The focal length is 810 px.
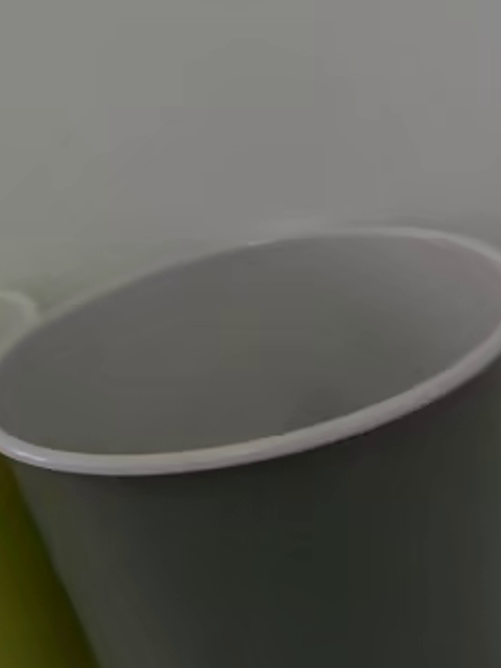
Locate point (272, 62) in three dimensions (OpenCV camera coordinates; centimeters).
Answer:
(1.0, -12.4, 35.8)

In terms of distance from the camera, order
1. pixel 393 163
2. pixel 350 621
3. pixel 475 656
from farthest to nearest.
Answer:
pixel 393 163
pixel 475 656
pixel 350 621

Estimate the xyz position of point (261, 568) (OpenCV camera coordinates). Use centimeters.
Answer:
(0.3, 6.7, 24.1)

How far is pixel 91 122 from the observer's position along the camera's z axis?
1.277 ft

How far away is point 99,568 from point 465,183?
0.227 meters

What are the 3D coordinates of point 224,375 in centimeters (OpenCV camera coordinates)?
(-1.2, 1.9, 40.6)

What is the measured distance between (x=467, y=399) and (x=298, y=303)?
0.168 meters

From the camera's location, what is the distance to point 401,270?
1.200 feet

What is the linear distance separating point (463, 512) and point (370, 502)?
0.040m

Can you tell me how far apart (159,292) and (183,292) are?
12mm

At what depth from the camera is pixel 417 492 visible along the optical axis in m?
0.241

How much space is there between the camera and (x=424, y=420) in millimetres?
228

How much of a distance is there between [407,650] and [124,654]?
3.74 inches

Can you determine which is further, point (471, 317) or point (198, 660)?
point (471, 317)

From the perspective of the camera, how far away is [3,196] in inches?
16.45

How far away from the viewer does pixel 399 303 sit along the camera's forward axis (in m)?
0.372

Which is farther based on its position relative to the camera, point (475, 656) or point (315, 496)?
point (475, 656)

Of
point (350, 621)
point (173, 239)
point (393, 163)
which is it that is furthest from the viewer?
point (173, 239)

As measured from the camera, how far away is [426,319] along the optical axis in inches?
14.24

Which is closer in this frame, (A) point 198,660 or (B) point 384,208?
(A) point 198,660

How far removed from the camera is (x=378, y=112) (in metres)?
0.358

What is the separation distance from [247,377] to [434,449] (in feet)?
0.595

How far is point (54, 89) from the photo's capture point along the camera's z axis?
0.386 meters
